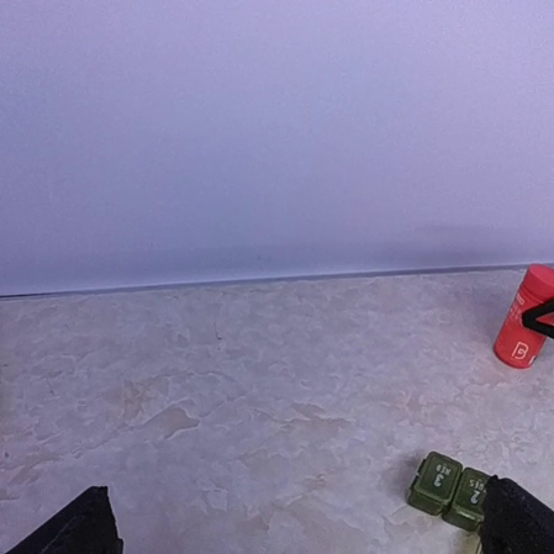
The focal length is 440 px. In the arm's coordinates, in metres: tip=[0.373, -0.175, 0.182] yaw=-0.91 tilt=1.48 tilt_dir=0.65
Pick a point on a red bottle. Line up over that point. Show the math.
Red bottle: at (521, 333)
Going straight down, the gripper lands: below the picture
Error right in the picture: about 0.258 m
Error up in the picture: about 0.281 m
Picture right, in the arm's axes = (cos(yaw), sin(yaw)) = (cos(-0.91), sin(-0.91)) = (0.614, -0.790)
Picture up, in the arm's axes = (-sin(yaw), cos(yaw)) = (0.790, 0.614)
Move = error right * picture right + error up * picture up = 0.258 * (0.614, -0.790) + 0.281 * (0.790, 0.614) = (0.380, -0.031) m
Goal = tip + move = (0.373, -0.175) + (0.380, -0.031) = (0.753, -0.206) m
Distance to move = sqrt(0.380^2 + (-0.031)^2) = 0.381 m
Lined up already (within 0.02 m)? 0.381 >= 0.02, so no
